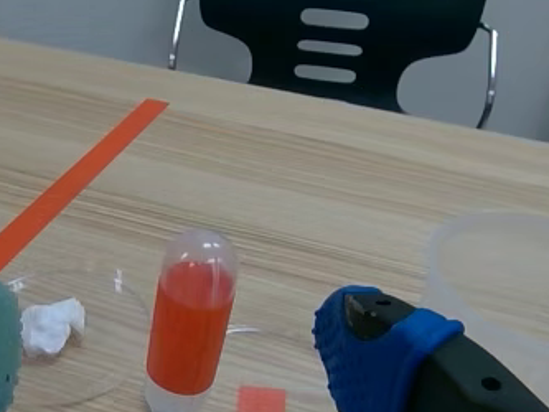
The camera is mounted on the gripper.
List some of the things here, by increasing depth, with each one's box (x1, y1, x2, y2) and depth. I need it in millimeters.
crumpled white tissue: [21, 298, 86, 356]; 295 mm
clear petri dish: [8, 267, 147, 407]; 304 mm

